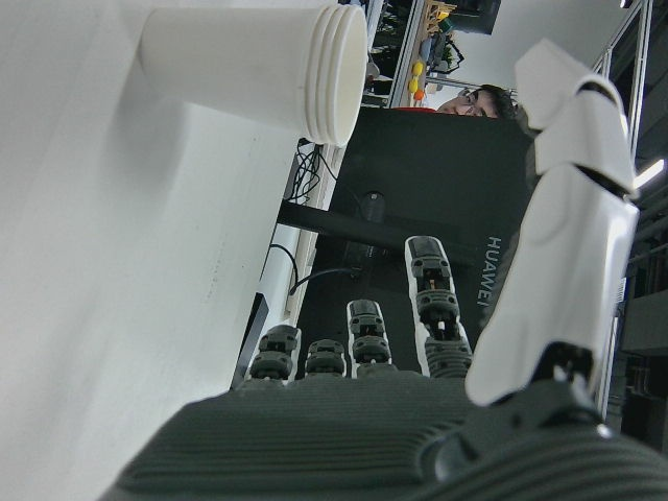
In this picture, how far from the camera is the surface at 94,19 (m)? about 0.245 metres
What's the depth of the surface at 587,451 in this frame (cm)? about 6.7 centimetres
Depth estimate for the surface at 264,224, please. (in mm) about 568 millimetres
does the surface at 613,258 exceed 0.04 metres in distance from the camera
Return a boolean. true
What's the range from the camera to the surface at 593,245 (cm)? about 8.6 centimetres
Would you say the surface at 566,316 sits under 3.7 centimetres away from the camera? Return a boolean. false
